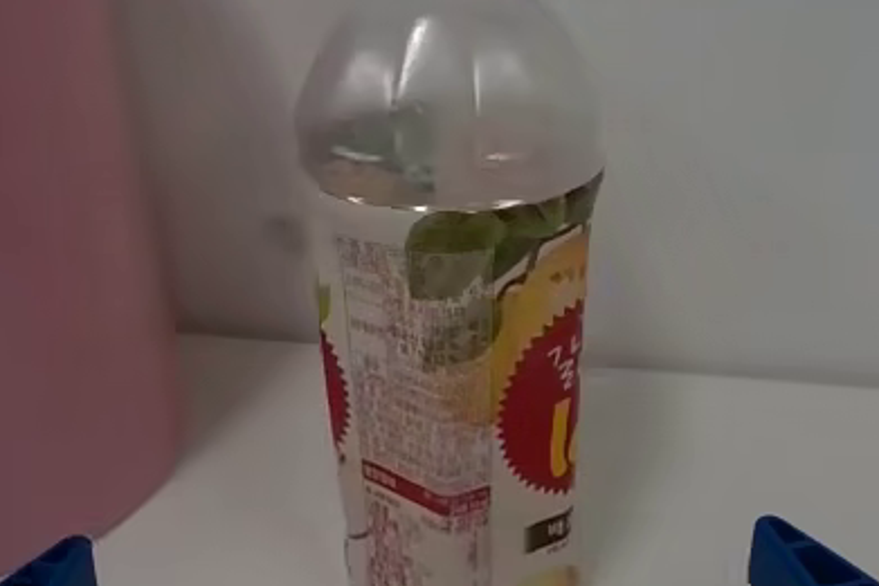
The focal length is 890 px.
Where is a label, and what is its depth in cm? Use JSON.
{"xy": [450, 378], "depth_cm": 18.8}
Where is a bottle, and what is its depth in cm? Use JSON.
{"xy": [450, 158], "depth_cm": 17.0}
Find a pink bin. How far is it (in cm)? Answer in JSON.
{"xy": [32, 333], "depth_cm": 25.0}
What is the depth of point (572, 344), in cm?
19.9
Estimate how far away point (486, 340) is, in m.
0.186
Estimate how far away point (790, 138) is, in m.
0.314
